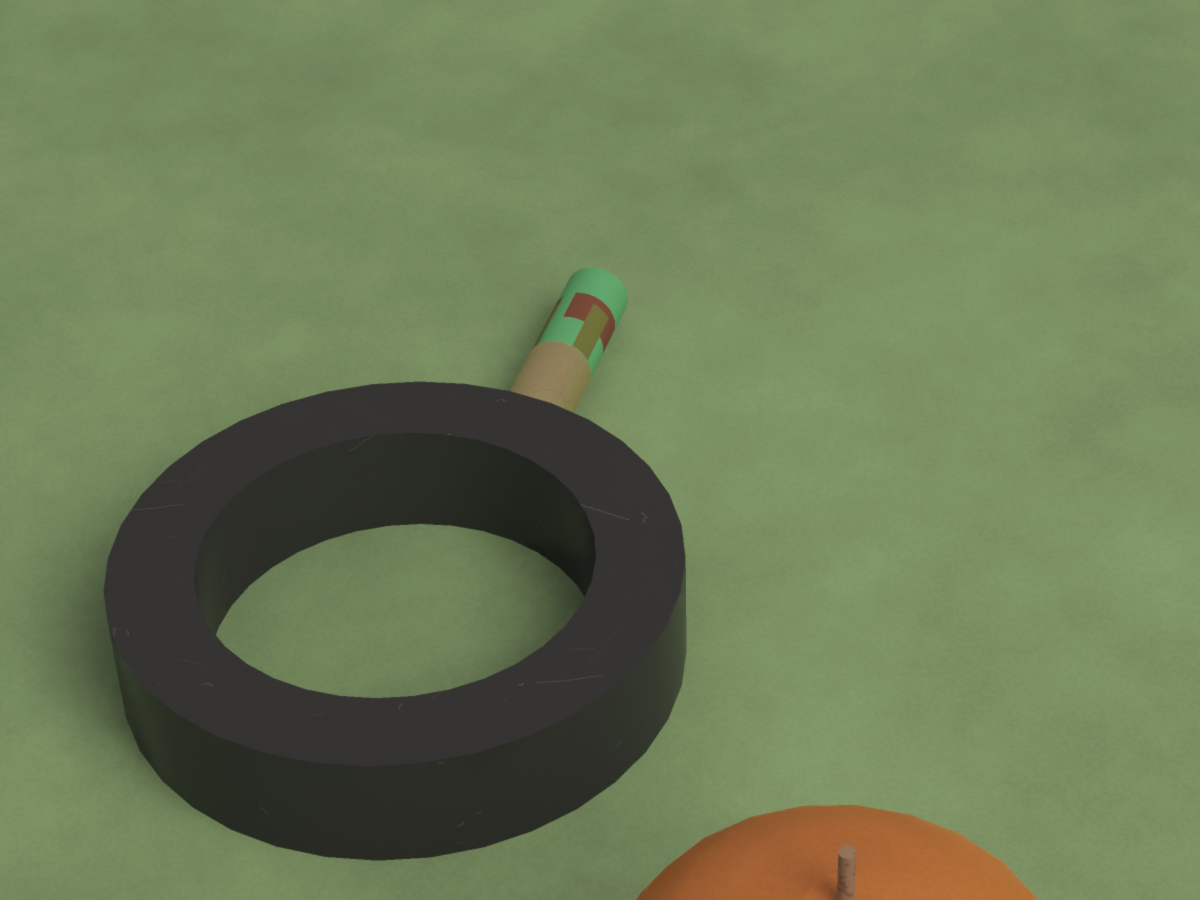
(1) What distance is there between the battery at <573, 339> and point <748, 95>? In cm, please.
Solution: 12.9 cm
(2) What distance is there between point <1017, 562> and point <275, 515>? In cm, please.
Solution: 14.9 cm
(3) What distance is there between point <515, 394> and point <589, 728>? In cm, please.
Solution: 9.2 cm
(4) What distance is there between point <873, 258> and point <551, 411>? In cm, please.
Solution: 11.5 cm
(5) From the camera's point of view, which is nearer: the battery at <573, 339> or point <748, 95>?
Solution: The battery at <573, 339>
